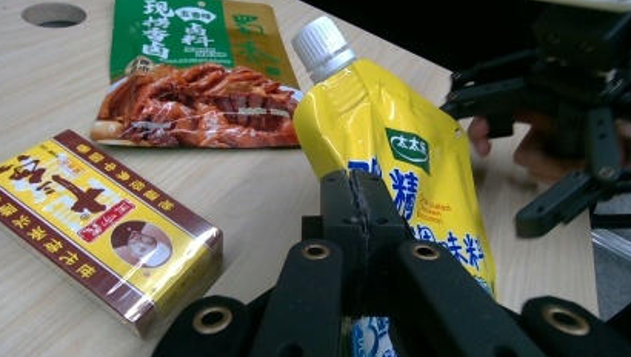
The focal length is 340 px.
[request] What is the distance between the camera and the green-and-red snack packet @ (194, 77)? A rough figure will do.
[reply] Close to 11 in.
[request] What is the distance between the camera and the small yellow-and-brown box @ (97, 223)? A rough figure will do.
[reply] Close to 7 in.
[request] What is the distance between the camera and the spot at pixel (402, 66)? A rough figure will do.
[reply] Close to 15 in.
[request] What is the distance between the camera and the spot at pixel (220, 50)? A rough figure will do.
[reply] Close to 13 in.
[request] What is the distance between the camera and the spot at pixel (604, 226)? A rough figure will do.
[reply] Close to 43 in.
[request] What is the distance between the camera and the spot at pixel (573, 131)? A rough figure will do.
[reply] Close to 8 in.
